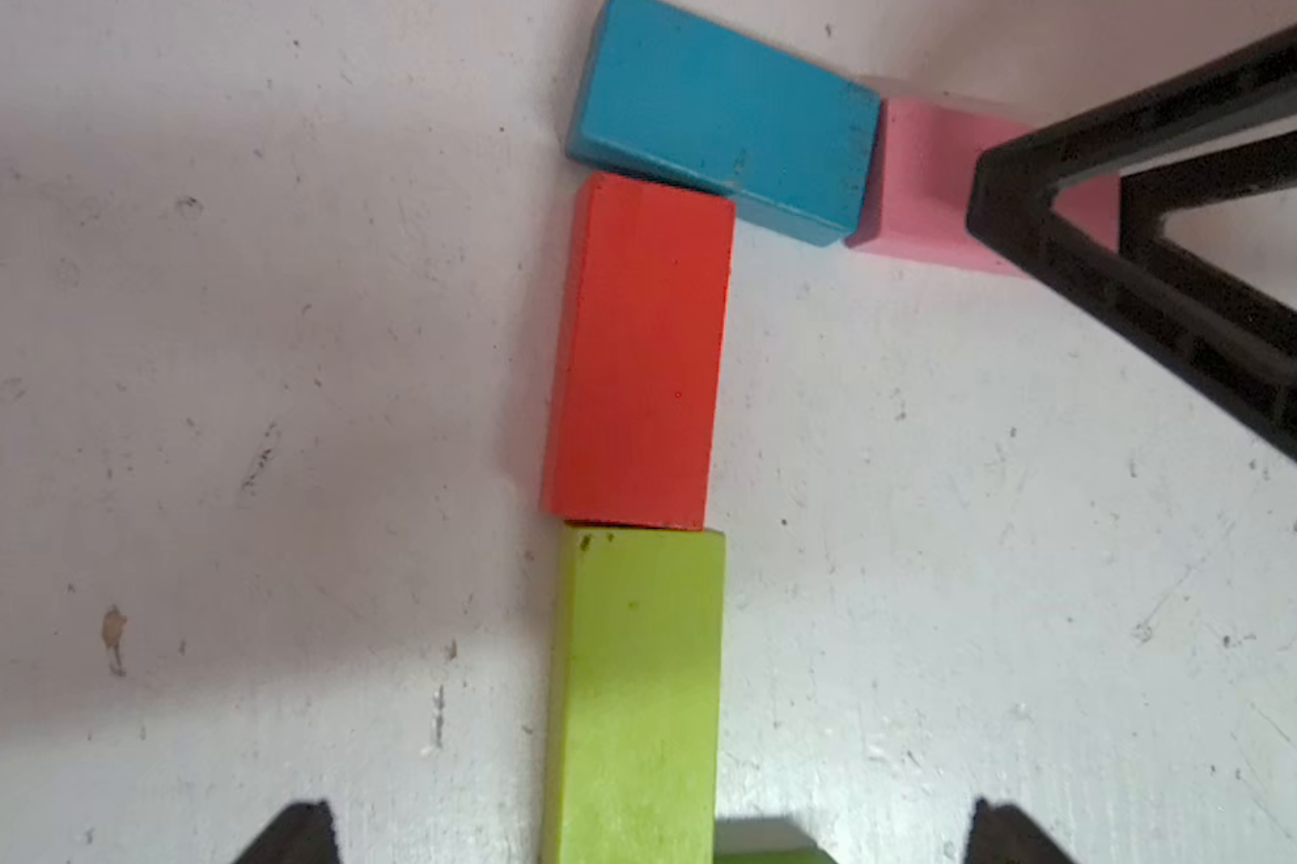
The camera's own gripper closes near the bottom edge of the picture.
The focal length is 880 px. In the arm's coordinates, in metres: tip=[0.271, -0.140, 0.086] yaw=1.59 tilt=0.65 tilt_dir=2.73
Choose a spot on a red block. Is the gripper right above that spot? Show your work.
Red block: pixel (632, 347)
Going straight down, the gripper lands at: (525, 695)
Gap right in the image ≈ 0.016 m
Gap up in the image ≈ 0.060 m
Image right, in the arm's axes = (cos(yaw), sin(yaw)) = (cos(1.59), sin(1.59)) = (-0.019, 1.000)
Image up, in the arm's axes = (-sin(yaw), cos(yaw)) = (-1.000, -0.019)
Move = gap right × image right + gap up × image up = 0.016 × (-0.019, 1.000) + 0.060 × (-1.000, -0.019) = (-0.060, 0.015) m
New position = tip + move = (0.271, -0.140) + (-0.060, 0.015) = (0.211, -0.125) m
Distance to move = √((-0.060)² + 0.015²) = 0.062 m
Lined up (within 0.02 m)? 0.062 ≥ 0.02, so no
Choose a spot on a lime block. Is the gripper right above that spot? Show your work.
Lime block: pixel (632, 710)
Going straight down, the gripper lands at: (525, 695)
Gap right in the image ≈ 0.017 m
Gap up in the image ≈ 0.000 m
Image right, in the arm's axes = (cos(yaw), sin(yaw)) = (cos(1.59), sin(1.59)) = (-0.019, 1.000)
Image up, in the arm's axes = (-sin(yaw), cos(yaw)) = (-1.000, -0.019)
Move = gap right × image right + gap up × image up = 0.017 × (-0.019, 1.000) + 0.000 × (-1.000, -0.019) = (0.000, 0.017) m
New position = tip + move = (0.271, -0.140) + (0.000, 0.017) = (0.271, -0.123) m
Distance to move = √(0.000² + 0.017²) = 0.017 m
Lined up (within 0.02 m)? 0.017 < 0.02, so yes
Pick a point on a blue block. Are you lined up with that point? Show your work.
Blue block: pixel (721, 114)
Going straight down, the gripper lands at: (525, 695)
Gap right in the image ≈ 0.033 m
Gap up in the image ≈ 0.102 m
Image right, in the arm's axes = (cos(yaw), sin(yaw)) = (cos(1.59), sin(1.59)) = (-0.019, 1.000)
Image up, in the arm's axes = (-sin(yaw), cos(yaw)) = (-1.000, -0.019)
Move = gap right × image right + gap up × image up = 0.033 × (-0.019, 1.000) + 0.102 × (-1.000, -0.019) = (-0.103, 0.031) m
New position = tip + move = (0.271, -0.140) + (-0.103, 0.031) = (0.168, -0.109) m
Distance to move = √((-0.103)² + 0.031²) = 0.108 m
Lined up (within 0.02 m)? 0.108 ≥ 0.02, so no
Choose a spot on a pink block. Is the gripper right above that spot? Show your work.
Pink block: pixel (928, 186)
Going straight down, the gripper lands at: (525, 695)
Gap right in the image ≈ 0.078 m
Gap up in the image ≈ 0.093 m
Image right, in the arm's axes = (cos(yaw), sin(yaw)) = (cos(1.59), sin(1.59)) = (-0.019, 1.000)
Image up, in the arm's axes = (-sin(yaw), cos(yaw)) = (-1.000, -0.019)
Move = gap right × image right + gap up × image up = 0.078 × (-0.019, 1.000) + 0.093 × (-1.000, -0.019) = (-0.094, 0.076) m
New position = tip + move = (0.271, -0.140) + (-0.094, 0.076) = (0.177, -0.064) m
Distance to move = √((-0.094)² + 0.076²) = 0.121 m
Lined up (within 0.02 m)? 0.121 ≥ 0.02, so no
